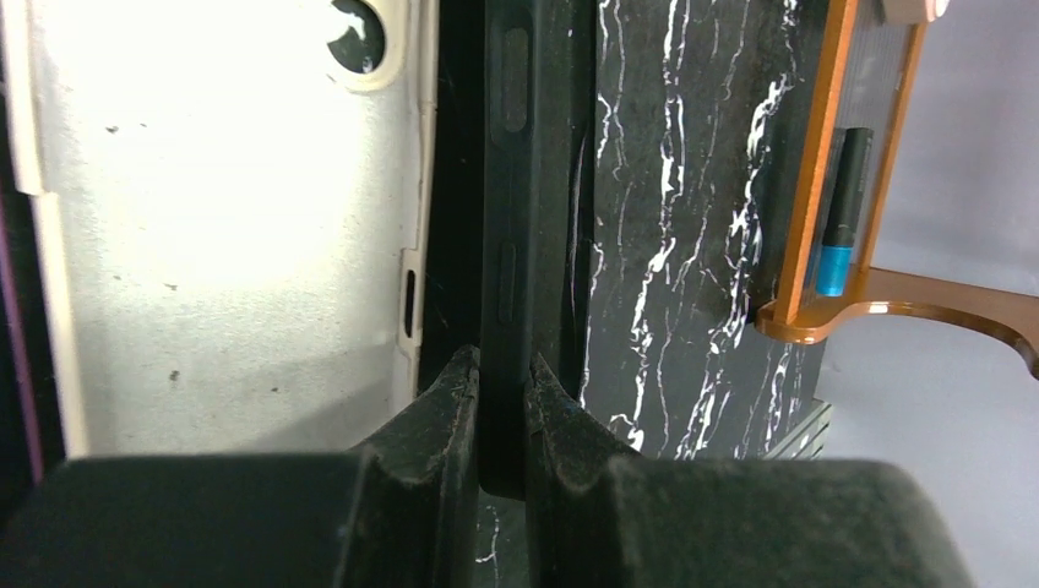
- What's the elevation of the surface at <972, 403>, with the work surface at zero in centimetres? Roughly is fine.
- Around 12 centimetres
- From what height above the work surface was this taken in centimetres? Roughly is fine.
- Around 12 centimetres
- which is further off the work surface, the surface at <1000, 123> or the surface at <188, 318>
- The surface at <1000, 123>
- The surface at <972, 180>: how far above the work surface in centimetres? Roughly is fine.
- Around 7 centimetres
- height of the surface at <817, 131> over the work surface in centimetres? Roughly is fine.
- Around 2 centimetres
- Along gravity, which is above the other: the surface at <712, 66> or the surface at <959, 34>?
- The surface at <959, 34>
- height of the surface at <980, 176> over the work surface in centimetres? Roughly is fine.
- Around 7 centimetres
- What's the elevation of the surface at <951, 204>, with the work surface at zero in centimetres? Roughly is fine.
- Around 6 centimetres
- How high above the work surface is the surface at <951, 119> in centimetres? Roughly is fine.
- Around 5 centimetres
